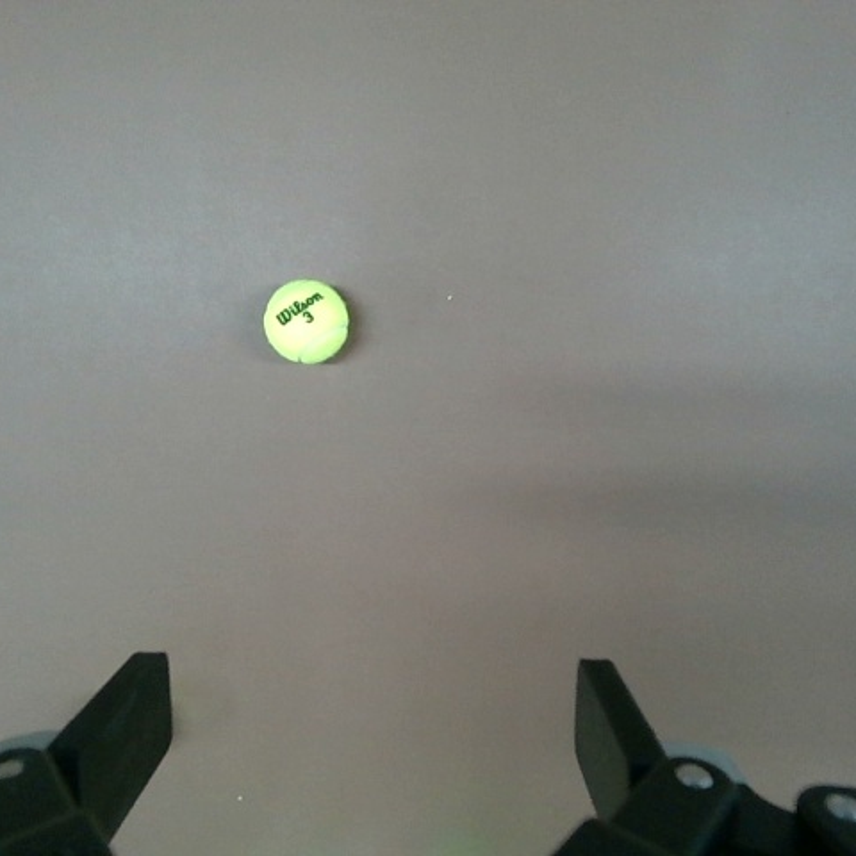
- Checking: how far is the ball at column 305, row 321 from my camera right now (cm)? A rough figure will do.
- I'd estimate 55 centimetres.
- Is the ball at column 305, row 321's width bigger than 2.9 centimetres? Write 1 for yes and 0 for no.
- 1
